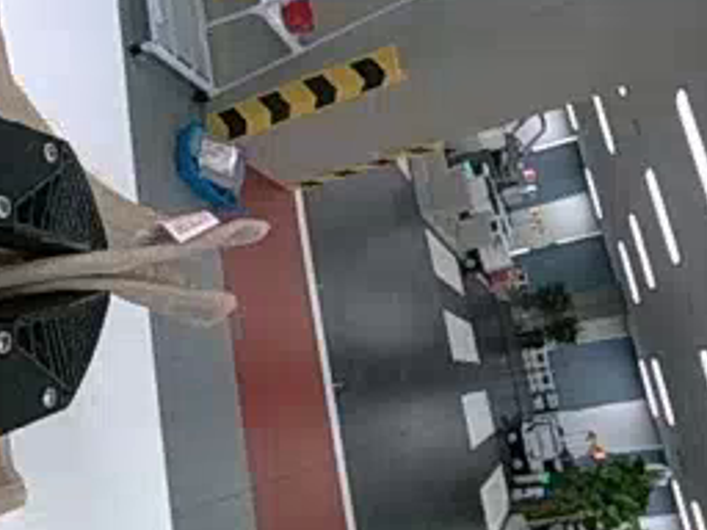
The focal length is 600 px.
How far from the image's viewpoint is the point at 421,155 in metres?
6.907

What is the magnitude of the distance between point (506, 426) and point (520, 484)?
35.22 inches

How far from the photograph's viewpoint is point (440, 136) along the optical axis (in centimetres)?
273.0

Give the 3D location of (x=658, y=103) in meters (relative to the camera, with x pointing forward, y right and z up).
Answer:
(6.954, 3.395, 1.808)

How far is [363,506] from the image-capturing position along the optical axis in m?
3.082

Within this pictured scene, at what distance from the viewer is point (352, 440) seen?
3164 mm

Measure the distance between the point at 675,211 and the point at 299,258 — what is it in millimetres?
5988

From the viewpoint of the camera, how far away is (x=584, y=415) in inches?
542.67

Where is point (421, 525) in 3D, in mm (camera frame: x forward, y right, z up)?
(3969, 438, -1723)

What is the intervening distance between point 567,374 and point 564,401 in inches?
24.77

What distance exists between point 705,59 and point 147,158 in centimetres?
220.9

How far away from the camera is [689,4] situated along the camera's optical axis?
2092 mm

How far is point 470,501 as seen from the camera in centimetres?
558.2

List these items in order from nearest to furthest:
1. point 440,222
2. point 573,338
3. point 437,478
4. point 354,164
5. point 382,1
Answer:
point 382,1, point 354,164, point 437,478, point 440,222, point 573,338

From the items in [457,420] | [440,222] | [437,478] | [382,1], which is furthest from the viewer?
[440,222]

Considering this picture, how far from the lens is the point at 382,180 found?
17.411 feet

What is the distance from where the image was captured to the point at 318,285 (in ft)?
10.729

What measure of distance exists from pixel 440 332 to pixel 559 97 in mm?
3867

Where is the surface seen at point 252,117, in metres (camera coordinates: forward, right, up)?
(2.314, -0.396, 0.574)

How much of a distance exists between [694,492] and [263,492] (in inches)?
422.12

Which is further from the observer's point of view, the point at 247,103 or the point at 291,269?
the point at 291,269

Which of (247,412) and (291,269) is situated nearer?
(247,412)

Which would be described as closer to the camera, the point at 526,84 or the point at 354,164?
the point at 526,84
